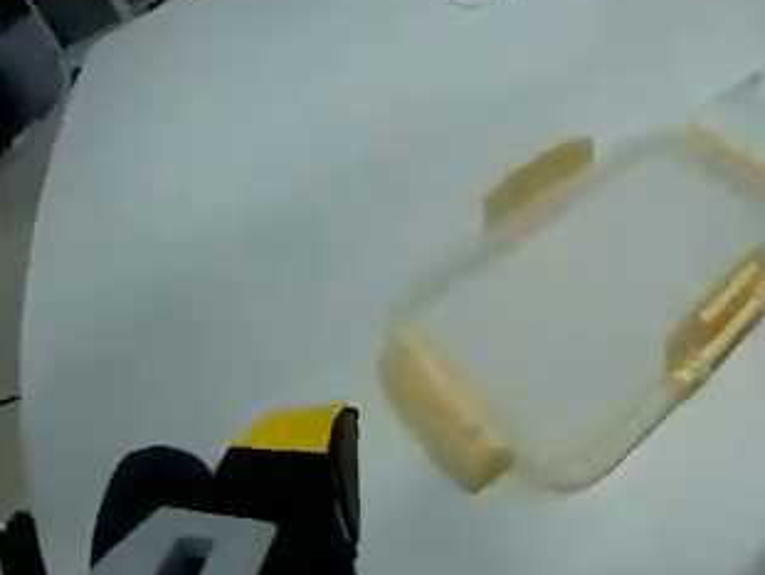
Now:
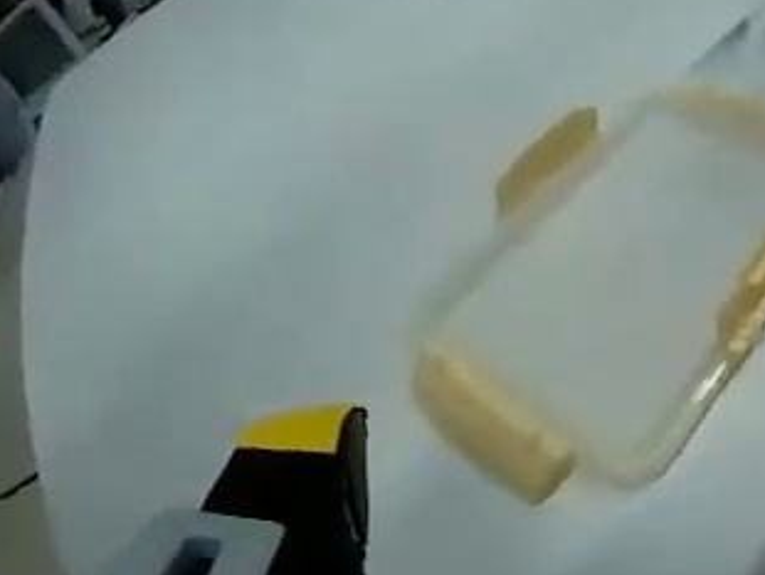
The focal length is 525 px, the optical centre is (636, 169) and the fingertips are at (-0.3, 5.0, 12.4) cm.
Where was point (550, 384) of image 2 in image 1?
[506, 385]
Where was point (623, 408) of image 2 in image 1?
[568, 417]
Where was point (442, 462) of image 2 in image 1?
[398, 442]
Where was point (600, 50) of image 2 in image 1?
[614, 85]
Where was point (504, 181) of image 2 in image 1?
[493, 195]
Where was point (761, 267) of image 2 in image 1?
[715, 306]
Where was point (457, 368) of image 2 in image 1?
[423, 358]
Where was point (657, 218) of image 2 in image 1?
[635, 247]
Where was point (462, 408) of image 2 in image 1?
[421, 395]
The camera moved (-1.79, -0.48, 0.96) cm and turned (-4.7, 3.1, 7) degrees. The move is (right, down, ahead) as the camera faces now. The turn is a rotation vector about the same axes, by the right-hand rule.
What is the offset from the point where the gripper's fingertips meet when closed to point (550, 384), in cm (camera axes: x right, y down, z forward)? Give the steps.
Match in image 1: (506, 385)
Lens distortion: noticeable, but triangulation still works here
Without the rotation = (506, 385) rotated by (4.7, -3.1, -7) degrees = (504, 354)
Disparity in x = 504 - 550 = -46 px
Pixels from centre = 504 - 636 = -132 px
Depth = (focal length * move right - pixels from centre * move ahead) / disparity = (525 * (-1.79) - (-132) * 0.96) / (-46) = (-939.75 - (-126.72)) / (-46) = -813.03 / (-46) = 17.7 cm
Right of the camera ≈ -3.1 cm
Down from the camera ≈ 7.8 cm
Offset = (right, down, depth) - fingertips = (-3.1, 7.8, 17.7) - (-0.3, 5.0, 12.4) = (-2.8, 2.8, 5.3) cm
Would the fingertips close on that exact spot? no
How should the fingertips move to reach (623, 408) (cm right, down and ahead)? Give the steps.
Match in image 1: (568, 417)
Lens distortion: noticeable, but triangulation still works here
Without the rotation = (568, 417) rotated by (4.7, -3.1, -7) degrees = (569, 376)
Disparity in x = 569 - 623 = -54 px
Pixels from centre = 569 - 636 = -67 px
Depth = (focal length * move right - pixels from centre * move ahead) / disparity = (525 * (-1.79) - (-67) * 0.96) / (-54) = (-939.75 - (-64.32)) / (-54) = -875.43 / (-54) = 16.2 cm
Right of the camera ≈ -0.4 cm
Down from the camera ≈ 7.9 cm
Offset = (right, down, depth) - fingertips = (-0.4, 7.9, 16.2) - (-0.3, 5.0, 12.4) = (-0.1, 2.9, 3.8) cm
Would the fingertips close on that exact spot? no
